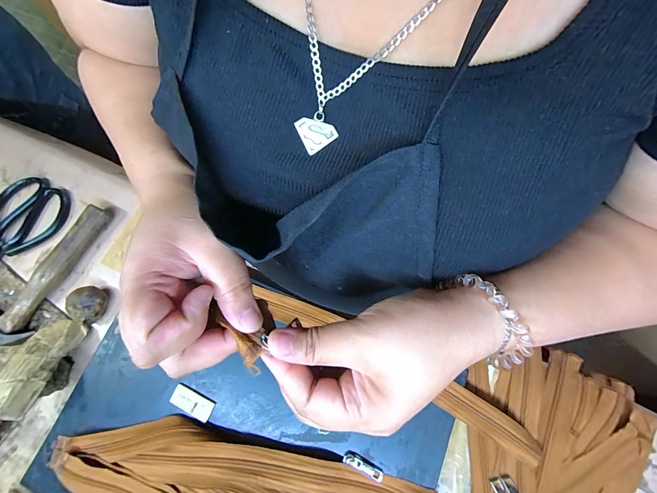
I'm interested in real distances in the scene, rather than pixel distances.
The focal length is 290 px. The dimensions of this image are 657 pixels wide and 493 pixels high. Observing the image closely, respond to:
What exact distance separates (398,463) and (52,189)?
0.578 metres

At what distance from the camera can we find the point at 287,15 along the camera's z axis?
14.5 cm

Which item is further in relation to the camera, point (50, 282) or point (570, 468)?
point (50, 282)

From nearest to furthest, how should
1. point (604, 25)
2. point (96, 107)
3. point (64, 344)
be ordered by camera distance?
point (604, 25) < point (96, 107) < point (64, 344)

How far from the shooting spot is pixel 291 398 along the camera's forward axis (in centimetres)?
16.7

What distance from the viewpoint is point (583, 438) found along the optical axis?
0.299m

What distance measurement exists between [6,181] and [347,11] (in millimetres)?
582

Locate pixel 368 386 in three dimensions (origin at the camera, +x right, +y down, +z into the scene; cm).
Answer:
(2.2, 7.7, 15.8)

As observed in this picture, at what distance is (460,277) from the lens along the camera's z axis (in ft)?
0.602

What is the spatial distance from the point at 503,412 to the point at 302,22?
15.34 inches

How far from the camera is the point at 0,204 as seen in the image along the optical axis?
41.7 cm

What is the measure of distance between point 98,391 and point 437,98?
442mm

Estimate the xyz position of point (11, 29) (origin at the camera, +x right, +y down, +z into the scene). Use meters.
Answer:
(-0.677, -0.464, 0.615)

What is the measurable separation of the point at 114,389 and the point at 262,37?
39.2 cm

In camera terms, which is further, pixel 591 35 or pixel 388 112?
pixel 388 112

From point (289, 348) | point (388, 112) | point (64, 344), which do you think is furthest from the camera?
point (64, 344)

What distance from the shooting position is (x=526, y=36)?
0.116m

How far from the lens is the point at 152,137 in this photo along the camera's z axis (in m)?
0.215

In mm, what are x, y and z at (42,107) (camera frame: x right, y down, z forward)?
(-678, -330, 682)

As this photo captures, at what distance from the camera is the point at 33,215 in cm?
41.2

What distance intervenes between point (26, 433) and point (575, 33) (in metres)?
0.586

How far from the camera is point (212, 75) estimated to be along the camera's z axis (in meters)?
0.163

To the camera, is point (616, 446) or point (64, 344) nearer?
point (616, 446)
